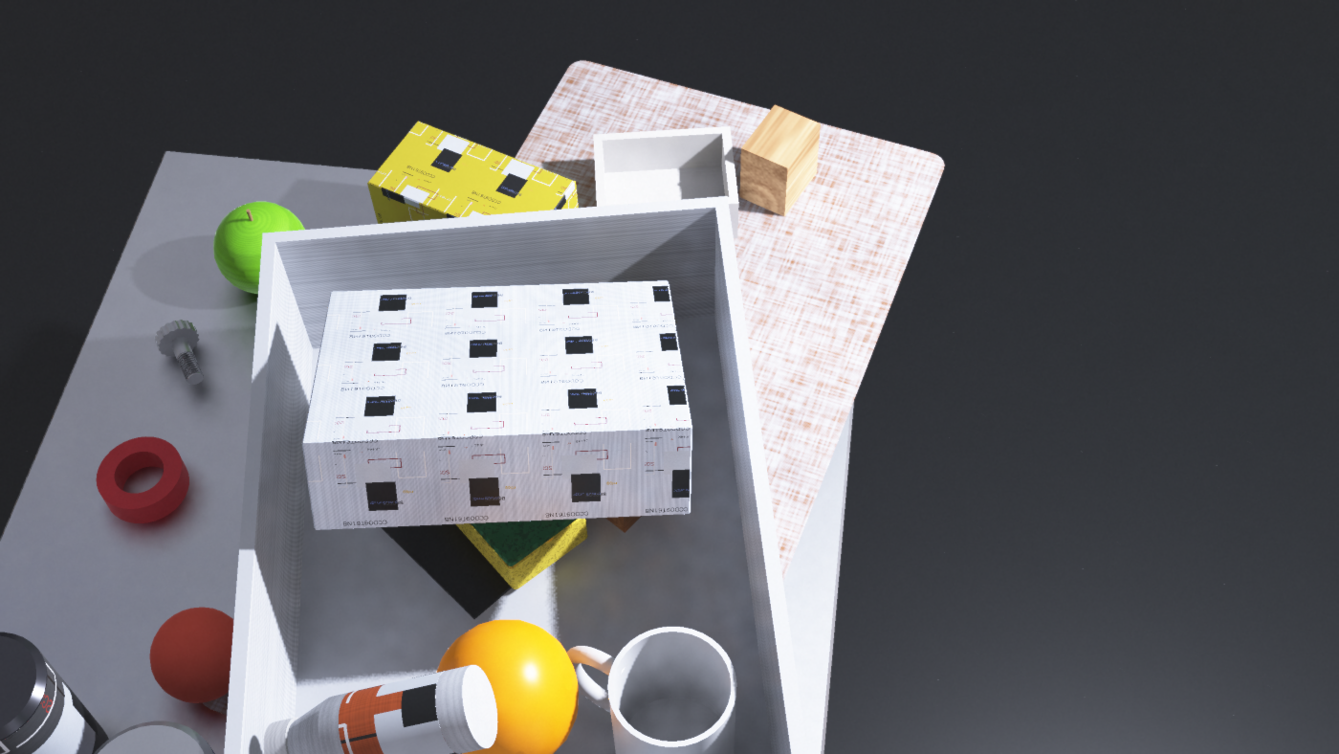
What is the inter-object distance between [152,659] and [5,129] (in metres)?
1.509

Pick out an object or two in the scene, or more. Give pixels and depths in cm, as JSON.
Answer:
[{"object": "bolt", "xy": [181, 347], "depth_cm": 109.1}]

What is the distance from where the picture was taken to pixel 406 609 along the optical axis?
0.993m

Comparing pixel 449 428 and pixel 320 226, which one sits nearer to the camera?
pixel 449 428

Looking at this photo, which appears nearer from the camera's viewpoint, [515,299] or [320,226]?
[515,299]

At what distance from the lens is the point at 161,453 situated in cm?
104.4

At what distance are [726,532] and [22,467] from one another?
1.191 metres

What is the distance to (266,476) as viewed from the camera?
93.2 centimetres

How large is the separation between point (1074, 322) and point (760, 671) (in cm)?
114.4

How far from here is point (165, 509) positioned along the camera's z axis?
3.392 ft

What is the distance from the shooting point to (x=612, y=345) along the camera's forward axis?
3.046 ft

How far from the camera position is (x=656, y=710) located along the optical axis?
948 millimetres

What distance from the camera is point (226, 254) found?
1100 millimetres

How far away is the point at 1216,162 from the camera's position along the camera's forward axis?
2134mm

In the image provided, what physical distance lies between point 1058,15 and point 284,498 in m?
1.659

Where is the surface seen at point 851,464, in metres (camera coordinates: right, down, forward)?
(0.216, 0.104, 1.875)

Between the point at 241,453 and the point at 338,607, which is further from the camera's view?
the point at 241,453

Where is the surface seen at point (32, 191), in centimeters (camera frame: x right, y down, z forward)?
(-86.1, -25.0, 214.3)
